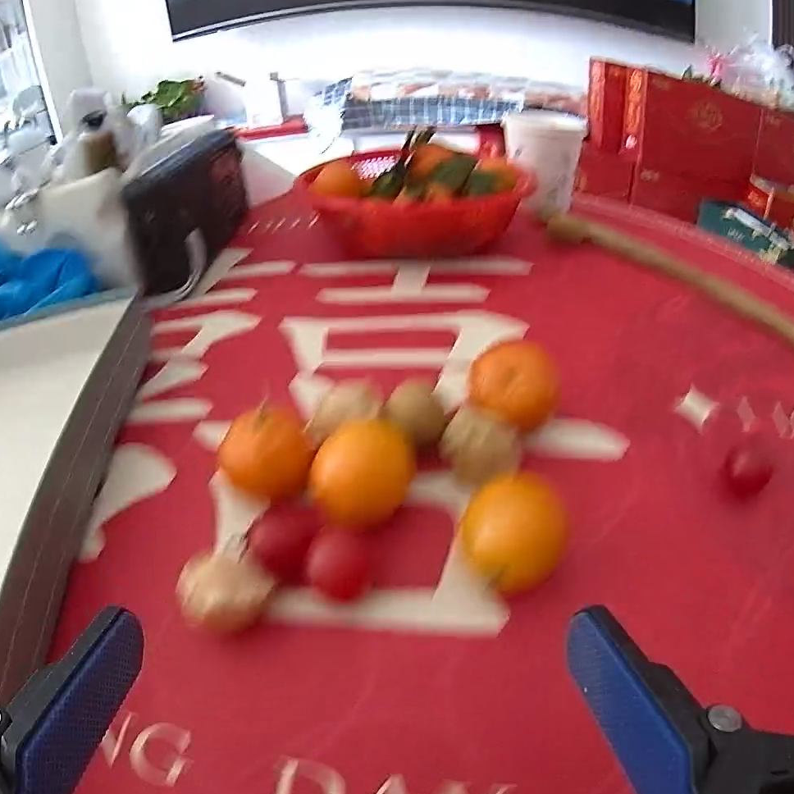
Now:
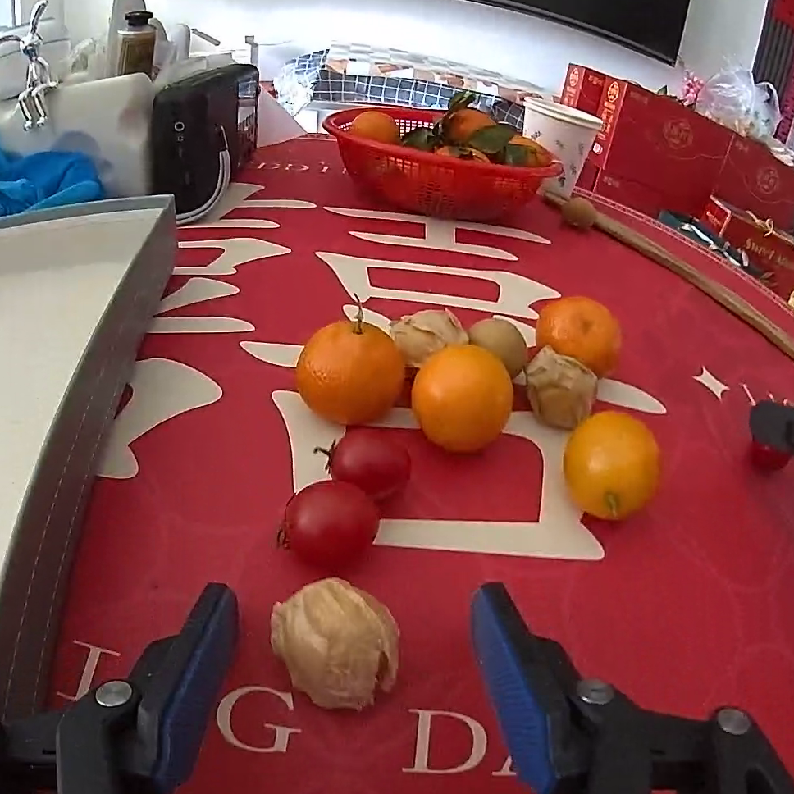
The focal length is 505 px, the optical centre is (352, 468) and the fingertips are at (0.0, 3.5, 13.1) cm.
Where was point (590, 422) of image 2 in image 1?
[487, 491]
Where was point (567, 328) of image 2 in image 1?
[491, 380]
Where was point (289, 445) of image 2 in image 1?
[215, 527]
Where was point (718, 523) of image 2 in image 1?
[667, 576]
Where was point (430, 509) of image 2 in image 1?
[330, 584]
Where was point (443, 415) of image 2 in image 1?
[330, 498]
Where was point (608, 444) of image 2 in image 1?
[498, 514]
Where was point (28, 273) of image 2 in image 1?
[36, 365]
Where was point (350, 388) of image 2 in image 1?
[253, 477]
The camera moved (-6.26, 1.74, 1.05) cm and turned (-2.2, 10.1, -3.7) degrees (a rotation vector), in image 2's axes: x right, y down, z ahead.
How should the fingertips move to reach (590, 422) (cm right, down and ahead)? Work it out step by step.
In image 1: (487, 491)
Lens distortion: too large to triangulate
Estimated depth ≈ 14.6 cm
Right of the camera ≈ 7.5 cm
Down from the camera ≈ -1.4 cm
From the fingertips = (right, down, depth) − fingertips = (7.5, -1.4, 14.6) − (0.0, 3.5, 13.1) = (7.5, -4.9, 1.5) cm
Between the fingers? no
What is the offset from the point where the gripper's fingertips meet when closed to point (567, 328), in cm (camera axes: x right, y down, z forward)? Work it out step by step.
In image 1: (491, 380)
Lens distortion: too large to triangulate
Estimated depth ≈ 18.0 cm
Right of the camera ≈ 8.4 cm
Down from the camera ≈ -5.5 cm
From the fingertips = (right, down, depth) − fingertips = (8.4, -5.5, 18.0) − (0.0, 3.5, 13.1) = (8.4, -9.0, 4.9) cm
Between the fingers? no
